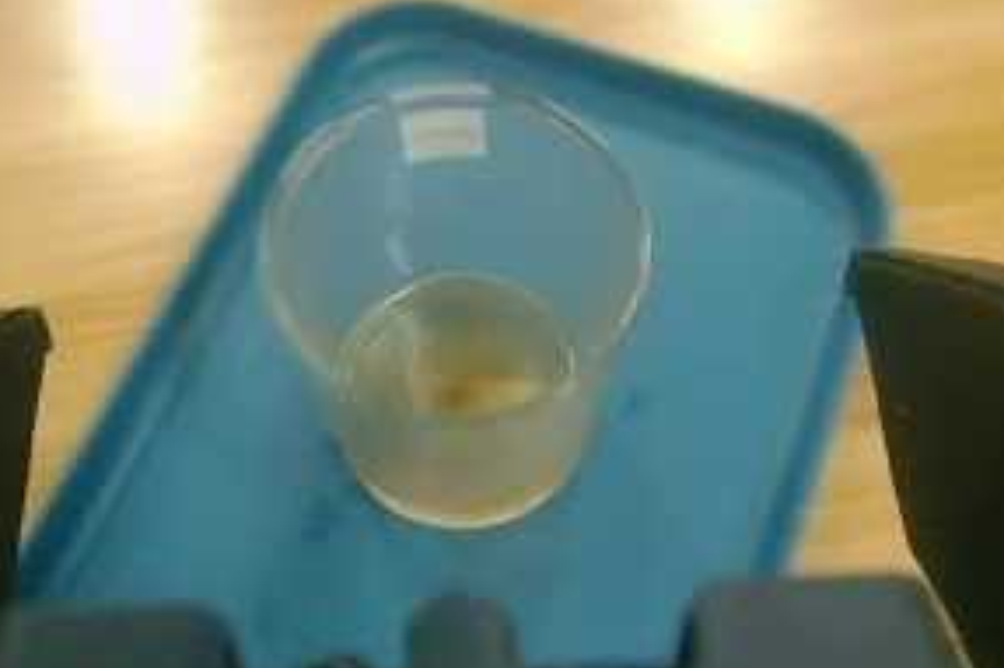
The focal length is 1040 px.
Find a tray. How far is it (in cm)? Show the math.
Position in the image: (208, 494)
Endpoints: (181, 281), (808, 490)
Apparent span = √((808 - 181)² + (490 - 281)²) = 661 px
Real span ≈ 17.1 cm
Depth = focal length × real span / apparent span = 1040 × 17.1 / 661 = 26.9 cm
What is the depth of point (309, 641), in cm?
25.0
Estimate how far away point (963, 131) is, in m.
0.299
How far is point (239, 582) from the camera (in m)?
0.257
